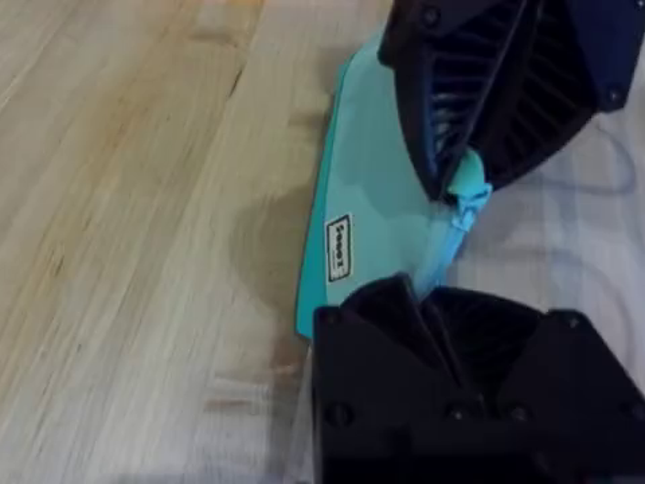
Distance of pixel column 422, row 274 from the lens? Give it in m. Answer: 0.205 metres
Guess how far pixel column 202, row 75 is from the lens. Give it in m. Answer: 0.352 metres
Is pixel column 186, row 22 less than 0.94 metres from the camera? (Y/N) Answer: Y
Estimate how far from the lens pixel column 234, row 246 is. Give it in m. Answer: 0.290 metres
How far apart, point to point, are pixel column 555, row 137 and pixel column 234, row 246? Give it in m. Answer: 0.179 metres
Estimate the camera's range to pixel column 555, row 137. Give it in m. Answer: 0.183 metres
